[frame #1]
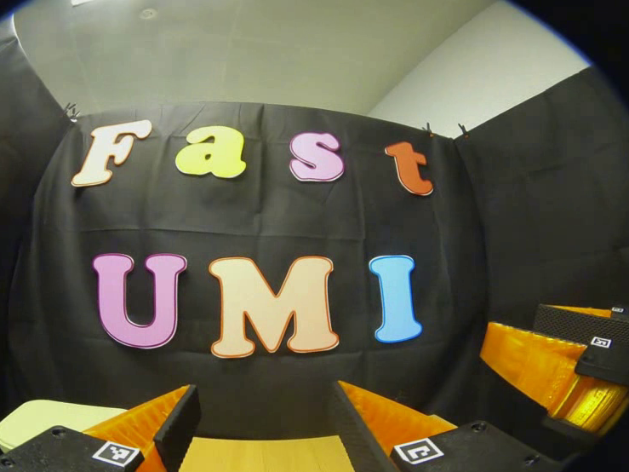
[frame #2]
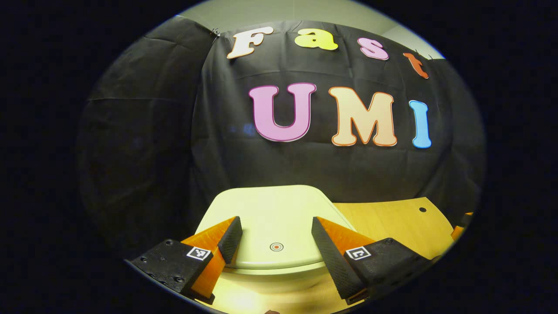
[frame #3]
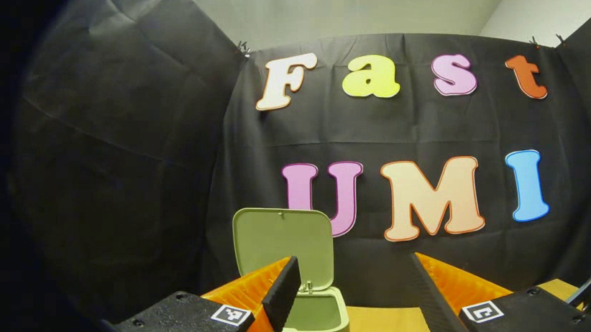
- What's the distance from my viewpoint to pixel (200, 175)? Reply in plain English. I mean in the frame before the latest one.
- 27 inches or so.
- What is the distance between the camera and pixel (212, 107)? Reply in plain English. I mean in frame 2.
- Somewhere near 23 inches.
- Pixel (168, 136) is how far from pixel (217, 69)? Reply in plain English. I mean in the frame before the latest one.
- Straight line: 17 inches.
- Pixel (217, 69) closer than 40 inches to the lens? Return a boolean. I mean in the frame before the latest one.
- True
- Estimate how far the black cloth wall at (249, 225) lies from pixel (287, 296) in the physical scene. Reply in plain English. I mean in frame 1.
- Roughly 10 inches in a straight line.
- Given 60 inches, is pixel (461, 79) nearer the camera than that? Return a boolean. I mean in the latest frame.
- True
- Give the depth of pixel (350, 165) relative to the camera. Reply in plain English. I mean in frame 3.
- About 30 inches from the camera.
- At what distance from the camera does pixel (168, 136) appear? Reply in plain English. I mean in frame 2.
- Around 18 inches.
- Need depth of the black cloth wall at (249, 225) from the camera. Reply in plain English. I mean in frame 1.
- That's 30 inches.
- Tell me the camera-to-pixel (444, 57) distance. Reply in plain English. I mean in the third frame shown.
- 29 inches from the camera.
